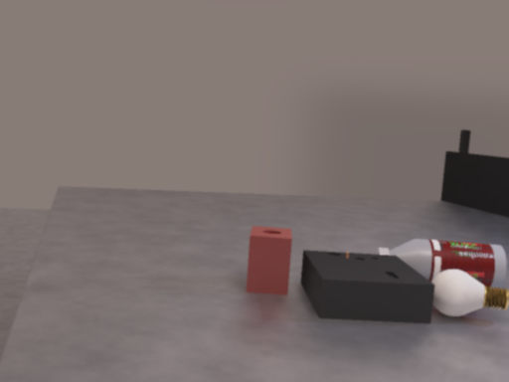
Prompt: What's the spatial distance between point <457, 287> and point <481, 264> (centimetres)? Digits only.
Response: 15.2

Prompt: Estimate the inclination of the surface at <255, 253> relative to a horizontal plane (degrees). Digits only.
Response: 90

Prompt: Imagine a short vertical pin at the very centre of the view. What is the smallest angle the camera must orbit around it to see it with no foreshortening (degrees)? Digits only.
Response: 6

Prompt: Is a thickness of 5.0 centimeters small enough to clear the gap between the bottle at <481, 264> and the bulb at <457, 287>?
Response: yes

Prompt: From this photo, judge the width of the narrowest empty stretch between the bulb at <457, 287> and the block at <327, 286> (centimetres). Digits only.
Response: 1.0

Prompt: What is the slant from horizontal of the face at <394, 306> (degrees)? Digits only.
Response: 90

